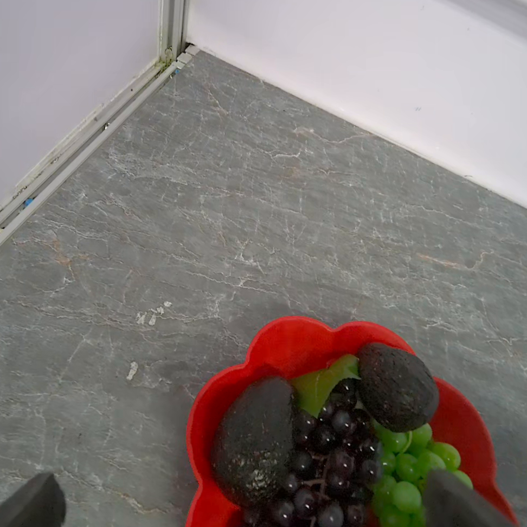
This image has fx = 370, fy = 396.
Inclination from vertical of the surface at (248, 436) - 81 degrees
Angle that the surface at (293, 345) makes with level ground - 47 degrees
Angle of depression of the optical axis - 51 degrees
